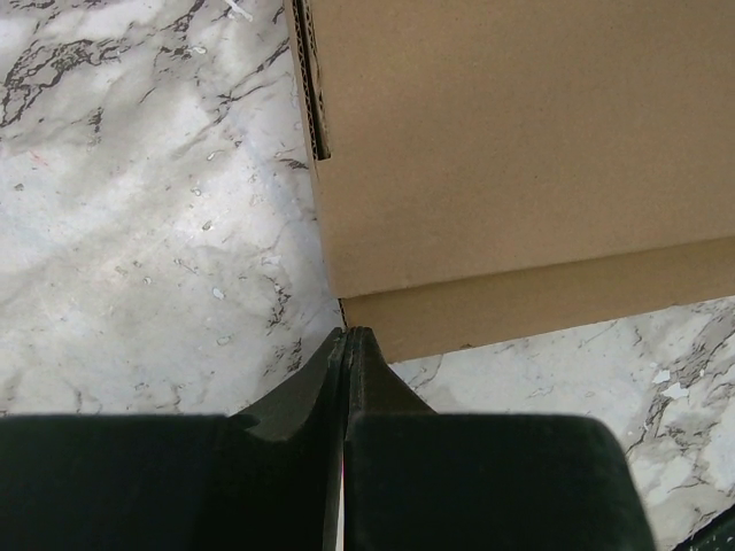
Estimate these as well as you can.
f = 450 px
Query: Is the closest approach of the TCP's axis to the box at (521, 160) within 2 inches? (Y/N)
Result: N.
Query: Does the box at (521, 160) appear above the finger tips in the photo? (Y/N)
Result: Y.
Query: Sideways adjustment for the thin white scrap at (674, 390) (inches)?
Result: 5.6 inches right.
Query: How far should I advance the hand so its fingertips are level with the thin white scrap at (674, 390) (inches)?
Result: About 0.3 inches.
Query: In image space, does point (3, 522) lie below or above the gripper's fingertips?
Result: Below.
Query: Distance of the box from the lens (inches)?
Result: About 5.4 inches.
